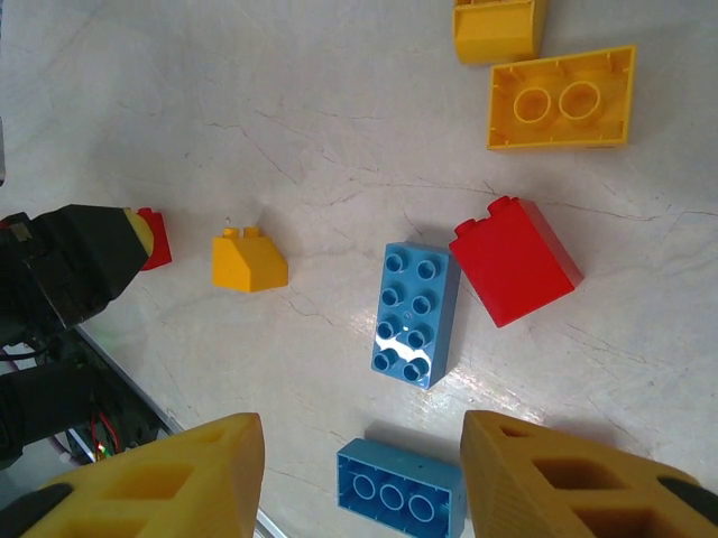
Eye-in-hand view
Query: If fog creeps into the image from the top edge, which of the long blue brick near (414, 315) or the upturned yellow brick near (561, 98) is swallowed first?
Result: the upturned yellow brick
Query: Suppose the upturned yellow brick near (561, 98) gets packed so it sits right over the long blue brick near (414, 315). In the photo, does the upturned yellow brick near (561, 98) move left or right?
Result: left
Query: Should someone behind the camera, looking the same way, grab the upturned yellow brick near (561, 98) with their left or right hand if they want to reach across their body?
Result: left
